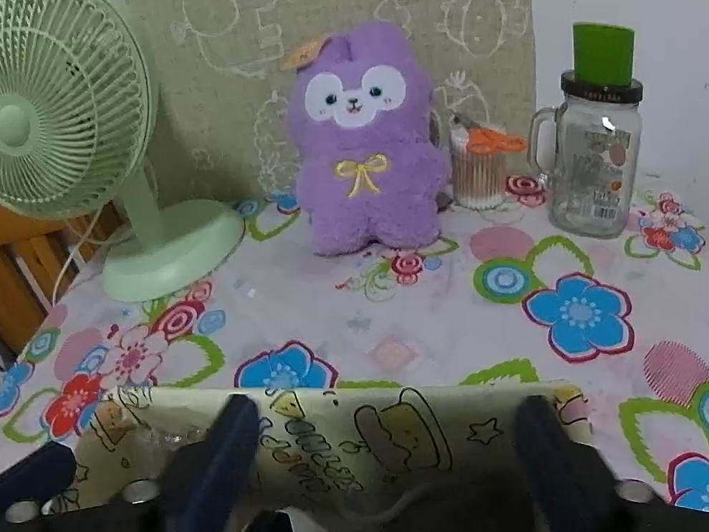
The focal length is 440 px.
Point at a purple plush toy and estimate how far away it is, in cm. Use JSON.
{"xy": [372, 173], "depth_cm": 35.6}
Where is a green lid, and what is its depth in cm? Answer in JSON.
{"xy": [602, 47], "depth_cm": 27.4}
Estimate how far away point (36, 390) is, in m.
0.301
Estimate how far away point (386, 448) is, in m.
0.160
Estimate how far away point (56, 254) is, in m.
0.555
